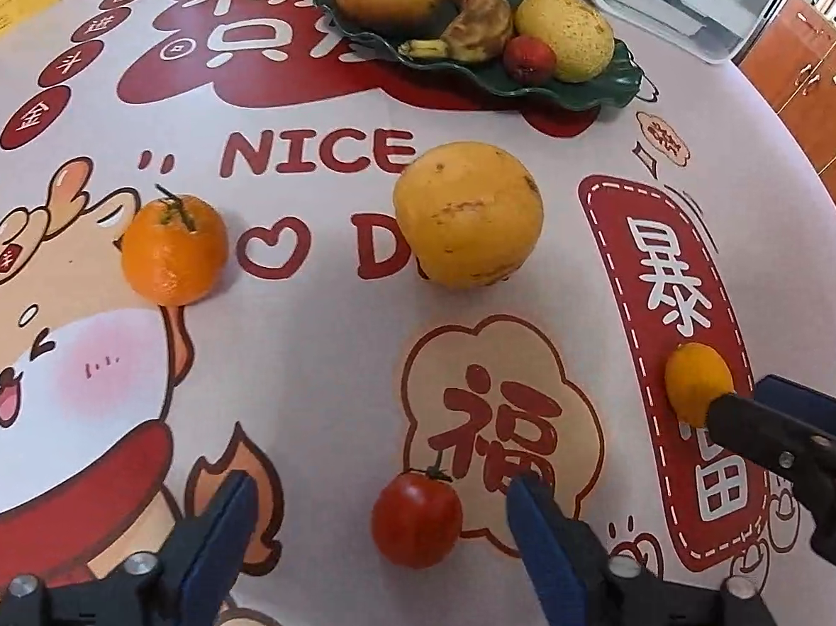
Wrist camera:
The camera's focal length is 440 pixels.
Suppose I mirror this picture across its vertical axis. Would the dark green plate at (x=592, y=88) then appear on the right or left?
Left.
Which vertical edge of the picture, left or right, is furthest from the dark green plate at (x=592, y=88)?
Left.
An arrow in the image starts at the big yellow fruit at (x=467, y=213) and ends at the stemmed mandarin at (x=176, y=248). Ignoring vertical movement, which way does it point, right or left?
Left.
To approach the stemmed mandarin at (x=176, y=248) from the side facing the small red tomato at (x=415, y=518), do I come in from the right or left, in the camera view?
Right.
